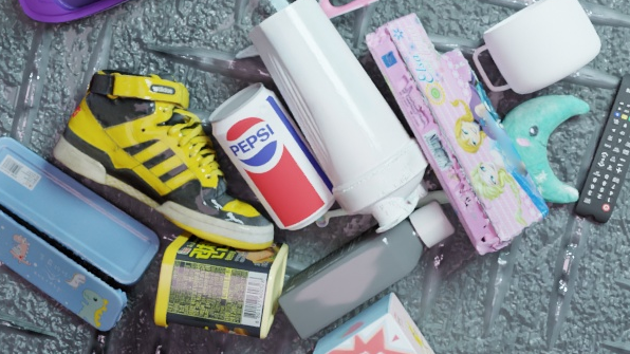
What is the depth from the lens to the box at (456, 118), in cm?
90.4
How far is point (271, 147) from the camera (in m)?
0.895
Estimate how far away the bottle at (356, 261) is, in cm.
92.7
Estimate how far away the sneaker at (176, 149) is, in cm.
94.5
